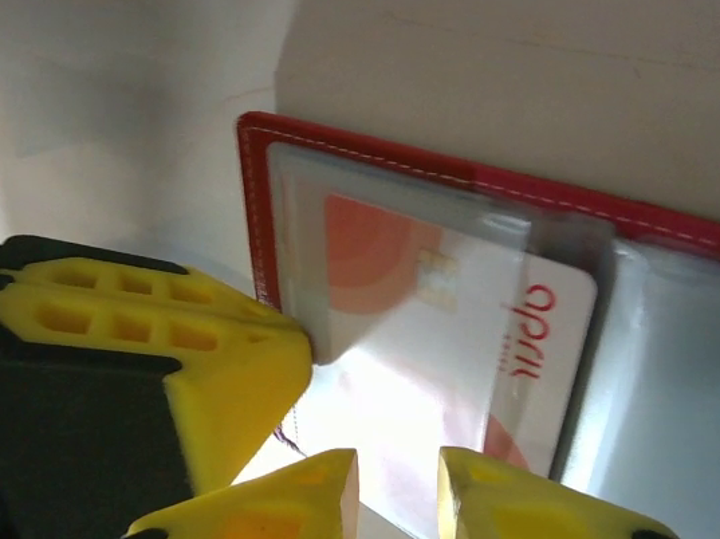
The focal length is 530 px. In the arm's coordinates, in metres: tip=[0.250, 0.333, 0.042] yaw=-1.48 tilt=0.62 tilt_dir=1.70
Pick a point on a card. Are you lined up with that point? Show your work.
Card: pixel (421, 353)
Spot straight below the gripper: (461, 407)
Gap right in the image ≈ -0.010 m
Gap up in the image ≈ 0.010 m
Image right, in the arm's axes = (cos(yaw), sin(yaw)) = (cos(-1.48), sin(-1.48)) = (0.091, -0.996)
Image up, in the arm's axes = (-sin(yaw), cos(yaw)) = (0.996, 0.091)
Move = gap right × image right + gap up × image up = -0.010 × (0.091, -0.996) + 0.010 × (0.996, 0.091) = (0.009, 0.011) m
New position = tip + move = (0.250, 0.333) + (0.009, 0.011) = (0.259, 0.344) m
Distance to move = √(0.009² + 0.011²) = 0.014 m
Lined up (within 0.02 m)? 0.014 < 0.02, so yes
